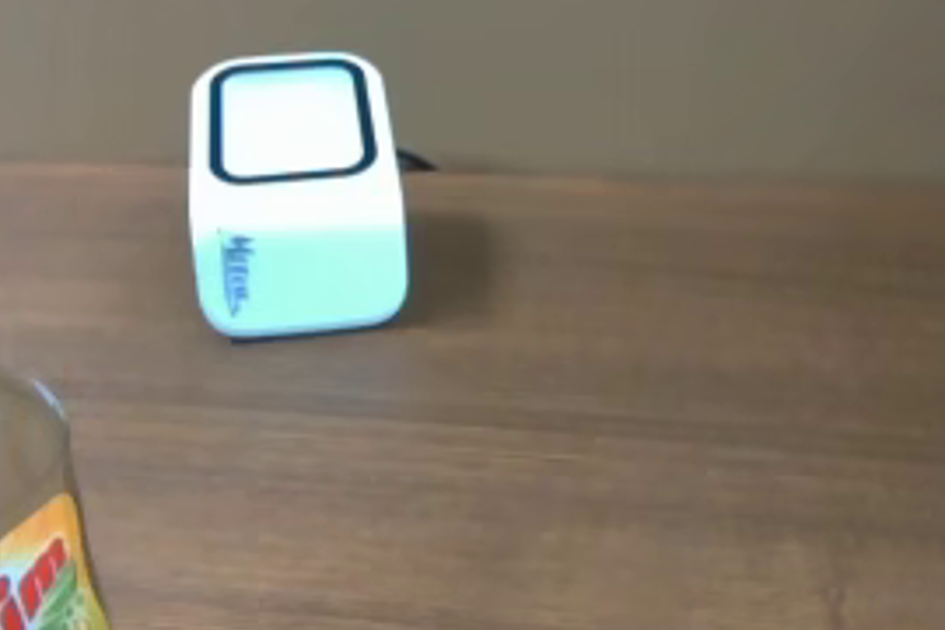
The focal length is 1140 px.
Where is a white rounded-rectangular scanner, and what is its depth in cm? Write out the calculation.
Position in the image: (292, 152)
Opposite edges: (192, 203), (401, 185)
Size in pixels = √((401 - 192)² + (203 - 185)²) = 210 px
Actual size ≈ 8.8 cm
Distance from the camera = focal length × actual size / size in pixels = 1140 × 8.8 / 210 = 47.8 cm
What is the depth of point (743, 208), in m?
0.595
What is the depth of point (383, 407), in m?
0.444
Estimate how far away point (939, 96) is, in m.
0.597
